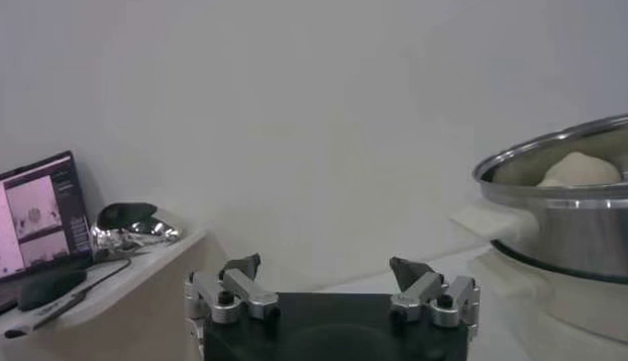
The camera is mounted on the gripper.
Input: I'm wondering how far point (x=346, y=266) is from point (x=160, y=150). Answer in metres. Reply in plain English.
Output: The distance of point (x=160, y=150) from point (x=346, y=266) is about 0.485 m.
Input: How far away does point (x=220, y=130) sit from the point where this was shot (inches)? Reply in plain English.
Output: Seen from the camera, point (x=220, y=130) lies at a depth of 28.0 in.
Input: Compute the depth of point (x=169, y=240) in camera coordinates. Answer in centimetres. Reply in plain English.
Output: Relative to the camera, point (x=169, y=240) sits at a depth of 68.4 cm.
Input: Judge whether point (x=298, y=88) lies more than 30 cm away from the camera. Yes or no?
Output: Yes.
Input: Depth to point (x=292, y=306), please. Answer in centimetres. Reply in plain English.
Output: Along the camera's viewing axis, point (x=292, y=306) is 16.5 cm out.
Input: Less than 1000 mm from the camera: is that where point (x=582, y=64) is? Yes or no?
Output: Yes.
